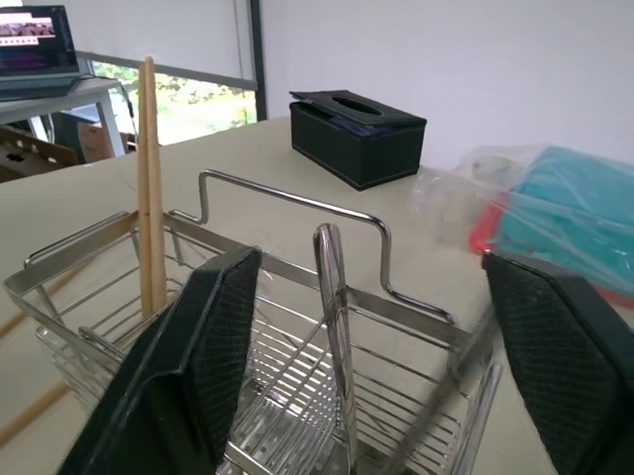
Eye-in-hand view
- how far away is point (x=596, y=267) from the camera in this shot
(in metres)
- 0.355m
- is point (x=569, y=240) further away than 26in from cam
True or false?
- false
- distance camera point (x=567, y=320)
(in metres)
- 0.066m
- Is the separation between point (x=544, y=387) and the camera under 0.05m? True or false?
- false
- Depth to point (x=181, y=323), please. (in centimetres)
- 6.5cm
